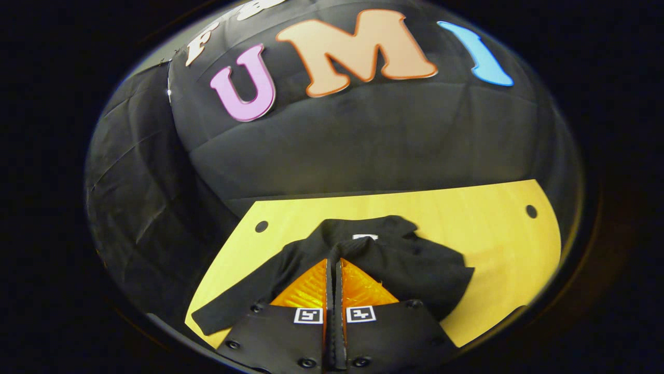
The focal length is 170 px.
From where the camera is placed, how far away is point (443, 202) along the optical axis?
36.1cm

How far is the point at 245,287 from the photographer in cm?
31.4

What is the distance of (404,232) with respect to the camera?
0.315m

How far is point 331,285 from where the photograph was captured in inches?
3.94

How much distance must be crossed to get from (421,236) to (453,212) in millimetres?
116

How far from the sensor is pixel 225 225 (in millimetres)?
912

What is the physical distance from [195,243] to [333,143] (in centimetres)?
85.1

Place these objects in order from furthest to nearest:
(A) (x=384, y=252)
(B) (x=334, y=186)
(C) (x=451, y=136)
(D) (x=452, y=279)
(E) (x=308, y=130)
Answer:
(B) (x=334, y=186)
(E) (x=308, y=130)
(C) (x=451, y=136)
(A) (x=384, y=252)
(D) (x=452, y=279)

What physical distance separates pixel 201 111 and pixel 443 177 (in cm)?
101.2

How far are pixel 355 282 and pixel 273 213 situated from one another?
0.490 meters

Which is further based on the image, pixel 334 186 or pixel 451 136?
pixel 334 186

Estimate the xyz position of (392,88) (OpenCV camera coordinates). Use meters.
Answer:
(0.172, -0.340, 0.326)

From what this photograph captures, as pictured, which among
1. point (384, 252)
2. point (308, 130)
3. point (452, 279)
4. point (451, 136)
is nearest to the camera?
point (452, 279)

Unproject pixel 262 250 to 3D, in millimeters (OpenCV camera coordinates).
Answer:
(-173, 144, 428)

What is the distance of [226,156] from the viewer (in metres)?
0.664

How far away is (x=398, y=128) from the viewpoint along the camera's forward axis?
411 millimetres

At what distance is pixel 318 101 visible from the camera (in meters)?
0.416

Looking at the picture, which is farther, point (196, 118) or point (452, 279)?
point (196, 118)

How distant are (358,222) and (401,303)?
0.321m

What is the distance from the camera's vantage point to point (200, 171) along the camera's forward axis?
78.5 cm

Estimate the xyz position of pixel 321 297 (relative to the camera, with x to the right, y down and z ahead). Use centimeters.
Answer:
(-0.3, 6.3, 8.7)

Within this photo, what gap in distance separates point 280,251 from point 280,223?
12.7 cm

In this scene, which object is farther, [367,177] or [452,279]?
[367,177]
